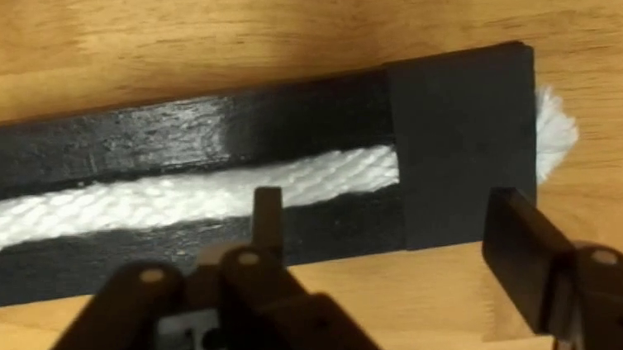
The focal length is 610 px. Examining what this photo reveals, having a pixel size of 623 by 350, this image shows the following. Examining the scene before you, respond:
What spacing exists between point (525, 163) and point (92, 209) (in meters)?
0.157

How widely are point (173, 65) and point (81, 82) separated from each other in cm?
4.1

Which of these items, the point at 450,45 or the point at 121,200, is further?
the point at 450,45

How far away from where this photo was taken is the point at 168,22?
0.815 ft

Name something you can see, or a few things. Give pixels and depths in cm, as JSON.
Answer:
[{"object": "black rail", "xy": [145, 144], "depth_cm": 21.1}, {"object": "frayed white tuft", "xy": [553, 134], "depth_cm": 22.1}]

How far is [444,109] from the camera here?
213mm

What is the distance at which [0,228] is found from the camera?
8.51 inches

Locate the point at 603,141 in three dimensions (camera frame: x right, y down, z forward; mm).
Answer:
(129, -15, 275)

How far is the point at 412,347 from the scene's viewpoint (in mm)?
300

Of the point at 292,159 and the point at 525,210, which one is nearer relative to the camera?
the point at 525,210

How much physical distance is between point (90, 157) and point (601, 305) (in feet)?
0.550

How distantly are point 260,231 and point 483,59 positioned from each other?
0.113 m

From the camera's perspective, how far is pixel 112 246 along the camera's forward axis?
22.2 cm

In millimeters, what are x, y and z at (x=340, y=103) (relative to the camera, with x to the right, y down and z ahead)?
(10, -25, 211)

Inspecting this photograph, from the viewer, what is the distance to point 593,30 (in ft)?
0.854

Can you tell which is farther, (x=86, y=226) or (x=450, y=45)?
(x=450, y=45)

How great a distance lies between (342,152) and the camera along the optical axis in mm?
216

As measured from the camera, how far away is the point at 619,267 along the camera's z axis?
4.89 inches
